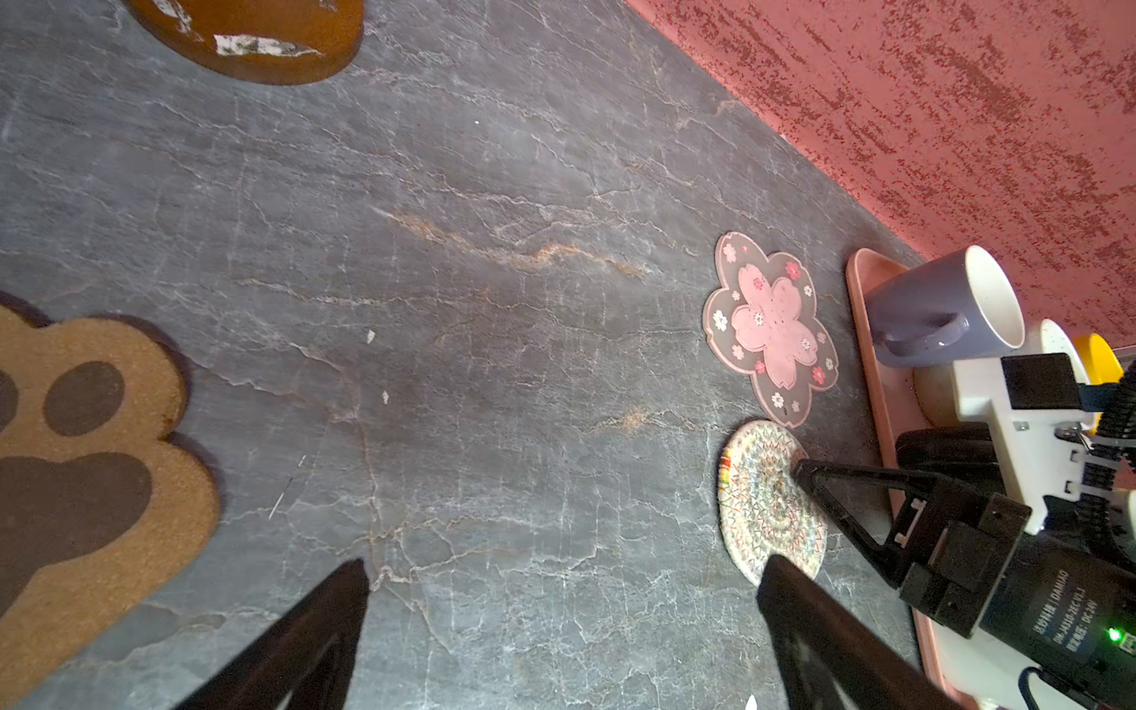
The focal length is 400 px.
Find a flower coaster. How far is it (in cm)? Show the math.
Location: (767, 336)
Endpoints: (715, 257), (827, 389)
Apparent size = √((827 − 715)² + (389 − 257)²) = 173 px
Actual size ≈ 14.5 cm
Depth = focal length × actual size ÷ apparent size = 400 × 14.5 ÷ 173 = 33.5 cm
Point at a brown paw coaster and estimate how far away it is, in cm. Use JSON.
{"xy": [108, 499], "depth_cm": 13.9}
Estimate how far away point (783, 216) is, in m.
0.39
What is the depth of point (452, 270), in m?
0.22
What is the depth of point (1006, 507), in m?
0.19
